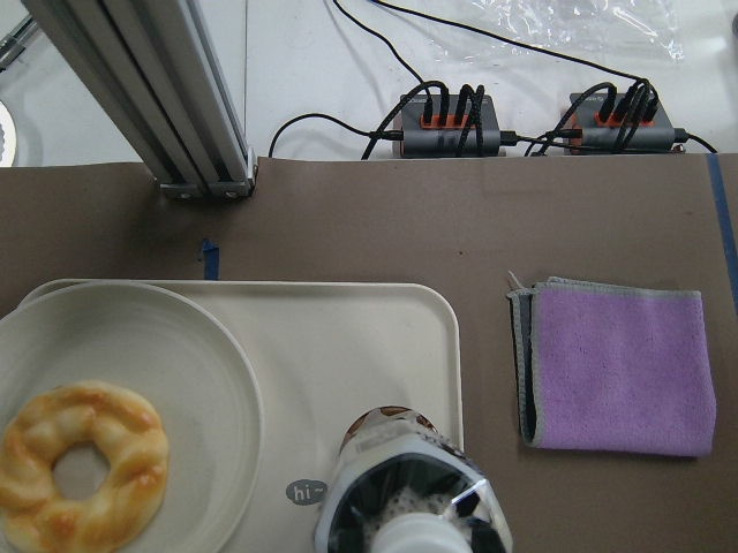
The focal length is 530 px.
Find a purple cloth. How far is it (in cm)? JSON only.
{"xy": [620, 363], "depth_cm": 37.8}
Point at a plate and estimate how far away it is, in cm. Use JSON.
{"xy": [136, 336], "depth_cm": 36.3}
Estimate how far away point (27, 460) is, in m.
0.317
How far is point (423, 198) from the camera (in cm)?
41.4
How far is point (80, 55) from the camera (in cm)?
24.2
